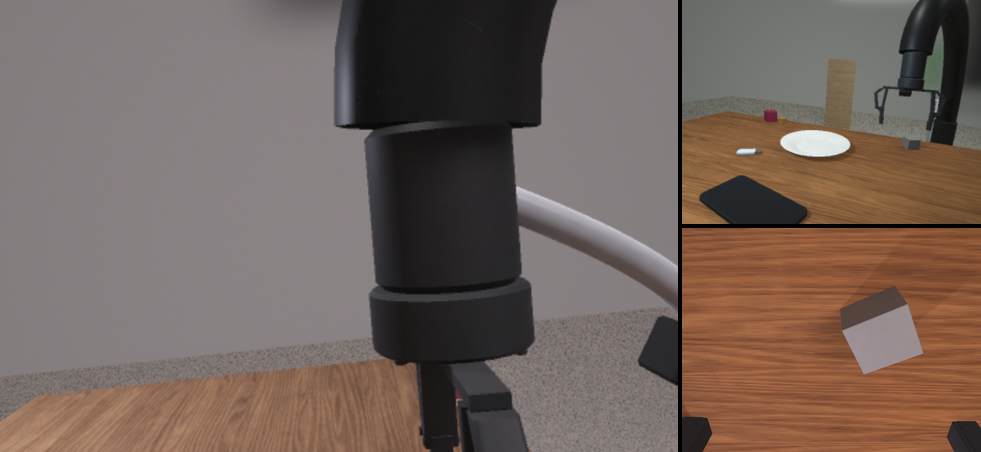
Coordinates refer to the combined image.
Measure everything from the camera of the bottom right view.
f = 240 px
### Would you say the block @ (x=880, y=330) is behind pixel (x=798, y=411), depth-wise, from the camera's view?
No

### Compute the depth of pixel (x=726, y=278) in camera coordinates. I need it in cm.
~14.0cm

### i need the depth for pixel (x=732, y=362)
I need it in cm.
~17.0cm

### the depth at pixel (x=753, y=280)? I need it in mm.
~141mm

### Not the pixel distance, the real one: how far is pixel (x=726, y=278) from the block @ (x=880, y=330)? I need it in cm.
~9.3cm

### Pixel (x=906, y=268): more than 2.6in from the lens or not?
Yes

